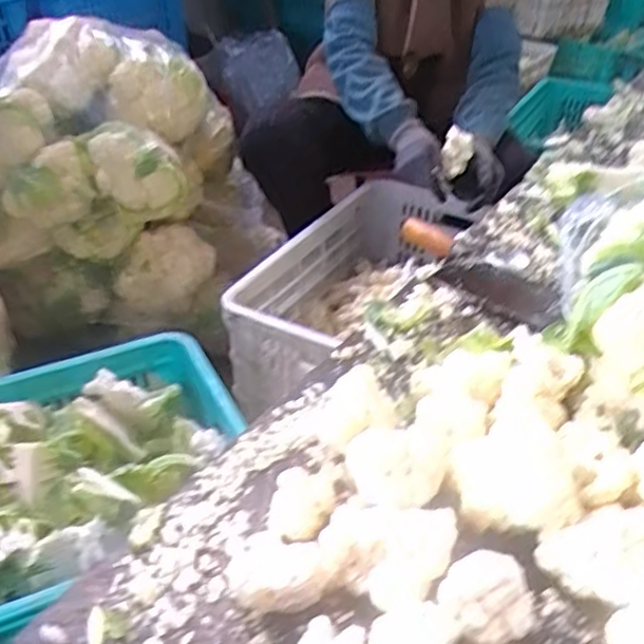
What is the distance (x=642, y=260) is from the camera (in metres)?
0.629

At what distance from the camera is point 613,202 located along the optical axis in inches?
32.88

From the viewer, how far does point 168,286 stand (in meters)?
1.305

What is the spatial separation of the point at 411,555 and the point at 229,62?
5.707 feet

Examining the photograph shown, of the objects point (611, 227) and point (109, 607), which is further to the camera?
point (611, 227)

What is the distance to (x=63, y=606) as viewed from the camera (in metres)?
0.547

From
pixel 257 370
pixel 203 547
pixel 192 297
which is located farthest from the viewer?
pixel 192 297

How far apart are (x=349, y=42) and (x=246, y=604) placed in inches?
39.33

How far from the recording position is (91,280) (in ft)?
4.449

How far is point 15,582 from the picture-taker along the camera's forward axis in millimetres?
734

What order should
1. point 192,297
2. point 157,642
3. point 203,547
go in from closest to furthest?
point 157,642 < point 203,547 < point 192,297

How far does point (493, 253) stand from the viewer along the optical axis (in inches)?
38.11

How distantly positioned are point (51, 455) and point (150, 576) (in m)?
0.310

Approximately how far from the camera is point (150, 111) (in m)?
1.192

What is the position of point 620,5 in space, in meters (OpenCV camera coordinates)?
(0.994, -1.054, 2.417)

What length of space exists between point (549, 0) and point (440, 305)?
168.6 centimetres

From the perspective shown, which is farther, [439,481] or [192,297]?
[192,297]

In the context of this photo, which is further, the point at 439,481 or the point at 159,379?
the point at 159,379

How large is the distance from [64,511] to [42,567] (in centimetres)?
5.9

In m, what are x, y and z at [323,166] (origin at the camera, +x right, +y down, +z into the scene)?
(0.003, -0.323, 1.504)

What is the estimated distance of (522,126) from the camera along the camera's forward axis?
1.835 meters

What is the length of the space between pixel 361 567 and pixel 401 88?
873 millimetres

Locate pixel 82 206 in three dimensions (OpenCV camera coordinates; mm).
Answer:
(-396, -191, 1206)
